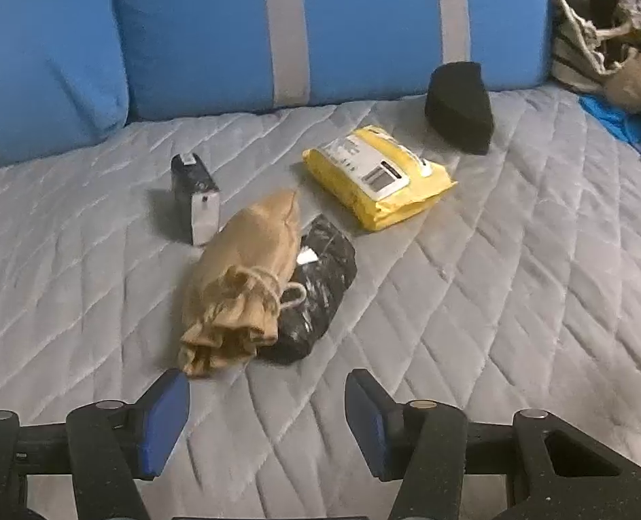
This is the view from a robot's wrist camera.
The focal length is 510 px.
Quick one: depth of the spot at 483,17? Give it in centimeters. Return JSON.
=> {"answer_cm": 58.8}
Quick one: depth of the spot at 458,463? Give it in centimeters. Return JSON.
=> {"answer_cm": 7.9}
Quick one: depth of the spot at 115,132? Give it in centimeters. Return JSON.
=> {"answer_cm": 54.9}
Quick one: depth of the spot at 476,105? Give it in centimeters. Return JSON.
=> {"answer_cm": 49.4}
Quick one: depth of the spot at 21,197? Give it in centimeters. Return JSON.
=> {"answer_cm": 45.6}
